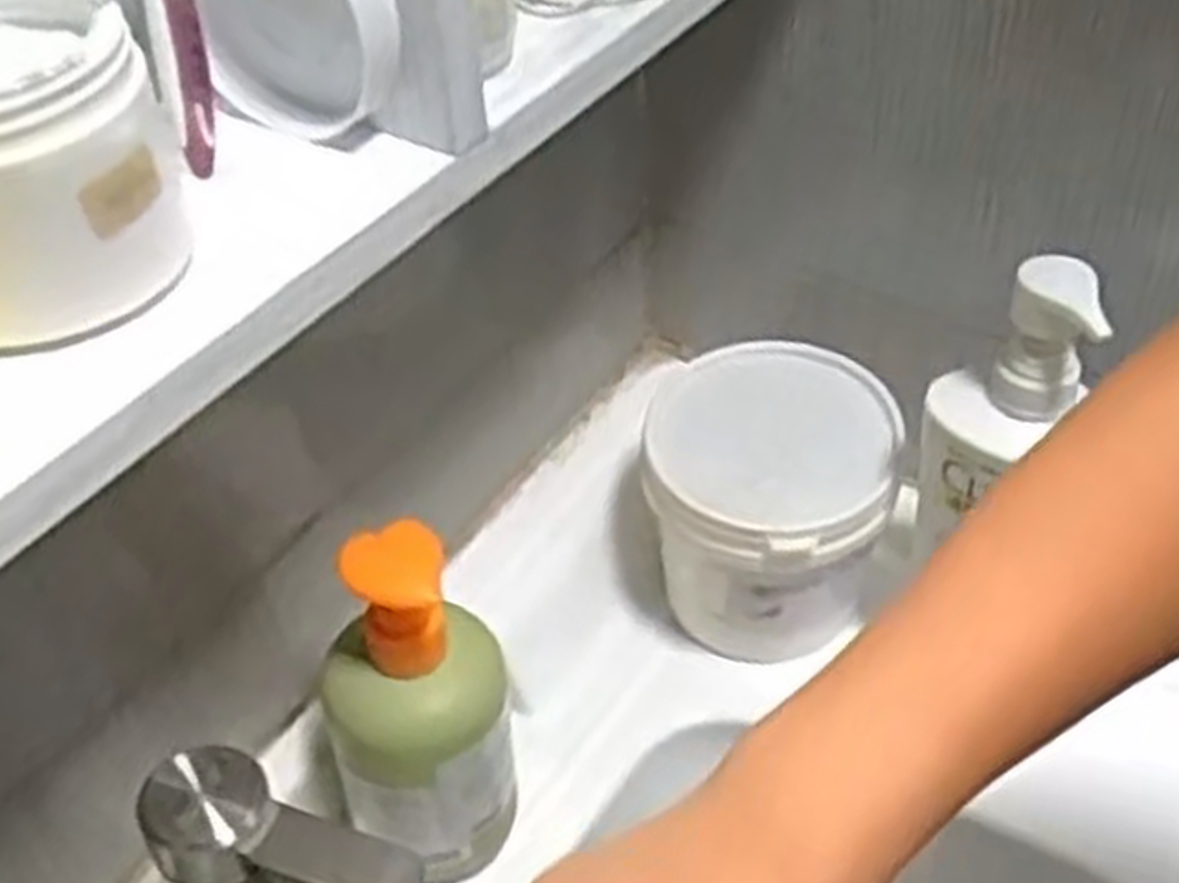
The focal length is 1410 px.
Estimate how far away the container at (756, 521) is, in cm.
71.5
